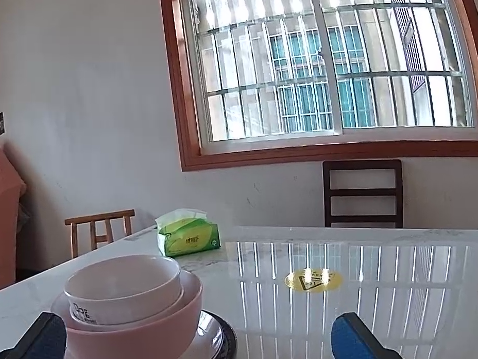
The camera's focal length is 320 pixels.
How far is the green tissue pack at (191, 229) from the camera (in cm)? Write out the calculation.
Real size ≈ 13.9 cm
Edge pixels: (157, 236), (217, 225)
Size in the image = √((217 - 157)² + (236 - 225)²) = 61 px
Distance from the camera = focal length × real size / size in the image = 320 × 13.9 / 61 = 72.9 cm
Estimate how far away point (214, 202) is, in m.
1.567
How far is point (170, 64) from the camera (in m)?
1.481
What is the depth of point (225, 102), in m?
1.613
